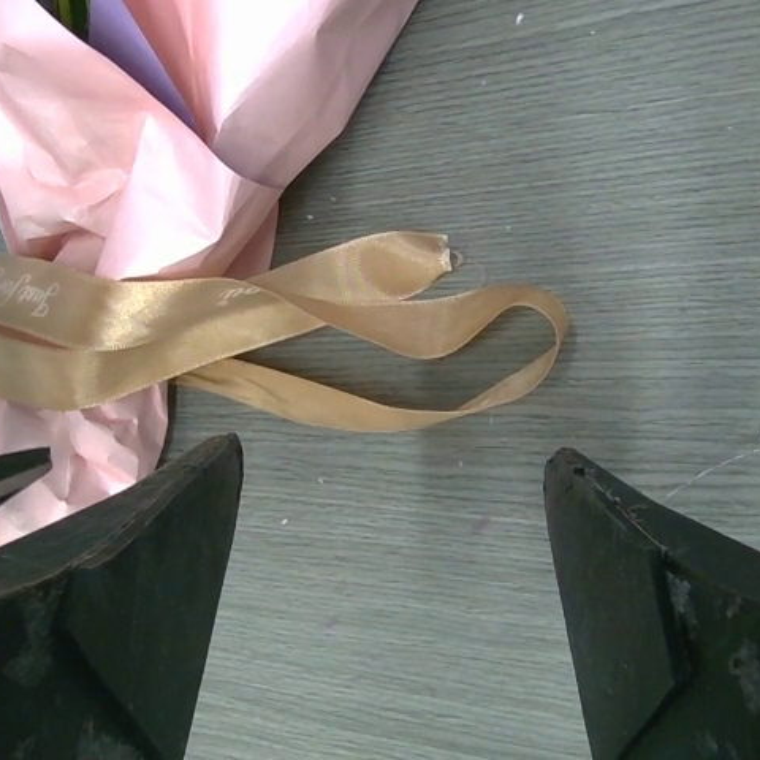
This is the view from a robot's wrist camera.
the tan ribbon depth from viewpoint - 231 millimeters
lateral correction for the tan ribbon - Left
